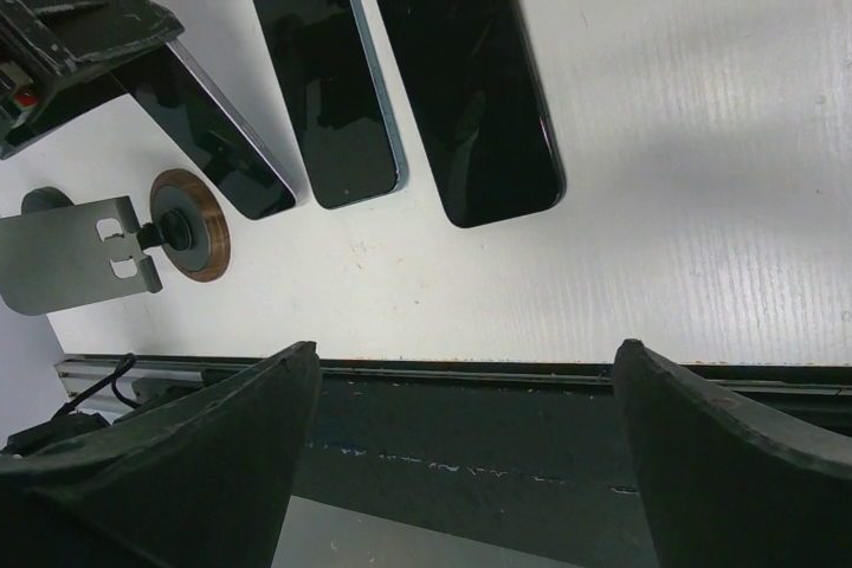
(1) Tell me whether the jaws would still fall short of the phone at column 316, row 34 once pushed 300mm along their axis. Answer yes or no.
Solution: no
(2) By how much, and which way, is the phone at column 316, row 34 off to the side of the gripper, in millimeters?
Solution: 88mm to the left
